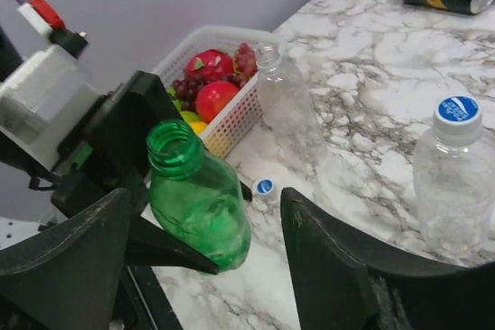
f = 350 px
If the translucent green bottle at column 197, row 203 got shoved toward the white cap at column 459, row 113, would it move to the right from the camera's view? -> Yes
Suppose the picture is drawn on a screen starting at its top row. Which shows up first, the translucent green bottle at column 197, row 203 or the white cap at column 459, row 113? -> The white cap
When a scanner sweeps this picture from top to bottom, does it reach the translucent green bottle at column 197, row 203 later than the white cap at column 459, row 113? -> Yes
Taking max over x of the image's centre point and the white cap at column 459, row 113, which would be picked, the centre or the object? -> The object
